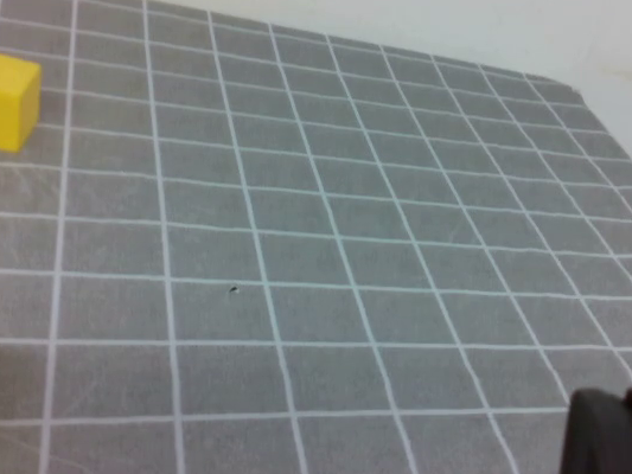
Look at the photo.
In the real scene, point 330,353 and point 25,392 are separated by 5.7 in, point to point.
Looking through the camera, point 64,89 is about 19.2 in away.
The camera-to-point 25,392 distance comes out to 12.2 in.
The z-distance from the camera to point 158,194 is 17.0 in.
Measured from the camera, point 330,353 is 14.8 in away.
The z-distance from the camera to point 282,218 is 17.6 in.
